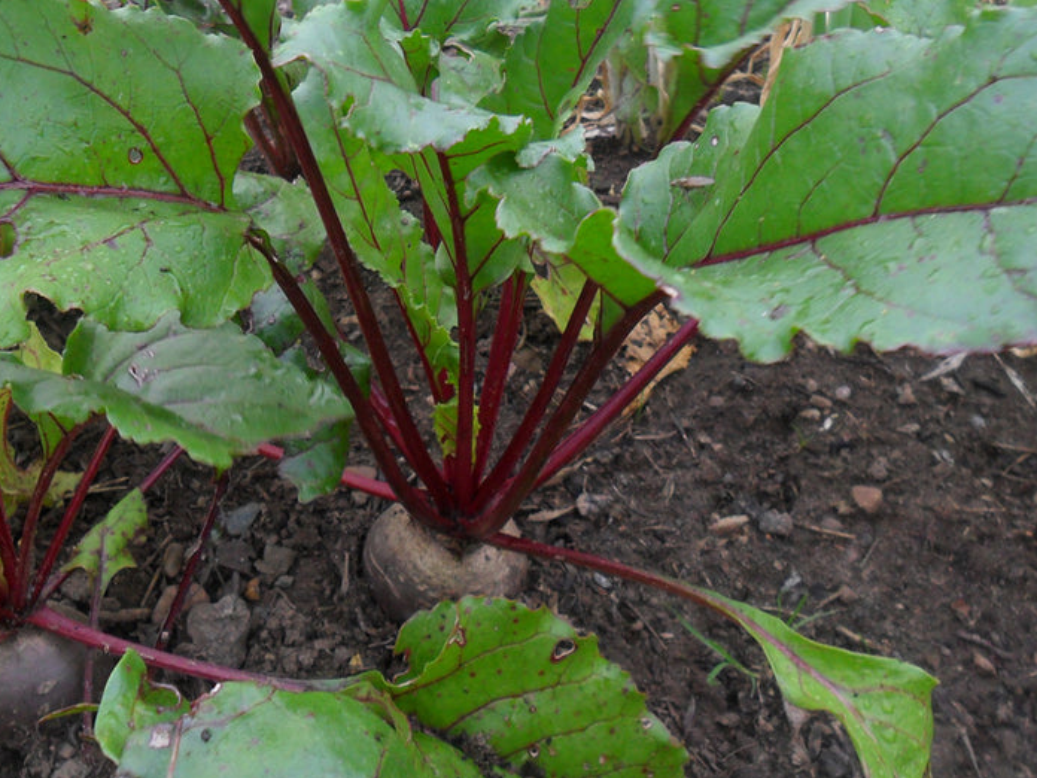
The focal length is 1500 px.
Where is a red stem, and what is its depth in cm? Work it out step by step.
Position in the image: (347, 266)
Edges: (227, 6), (441, 507)
Size in pixels = √((441 - 227)² + (507 - 6)²) = 545 px
Actual size ≈ 20.8 cm
Depth = focal length · actual size / size in pixels = 1500 · 20.8 / 545 = 57.2 cm
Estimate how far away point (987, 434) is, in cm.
72.4
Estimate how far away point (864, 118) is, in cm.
47.8
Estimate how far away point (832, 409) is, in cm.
74.5
